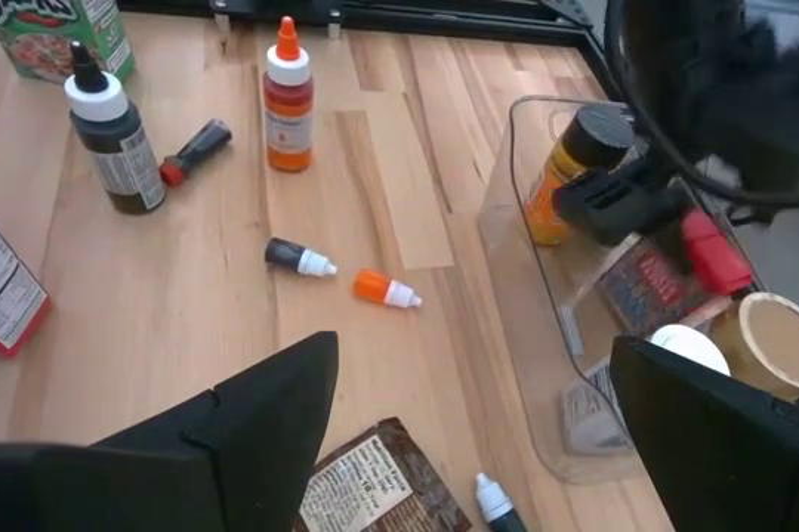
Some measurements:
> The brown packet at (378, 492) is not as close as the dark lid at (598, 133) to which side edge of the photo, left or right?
right
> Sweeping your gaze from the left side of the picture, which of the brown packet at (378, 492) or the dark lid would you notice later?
the dark lid
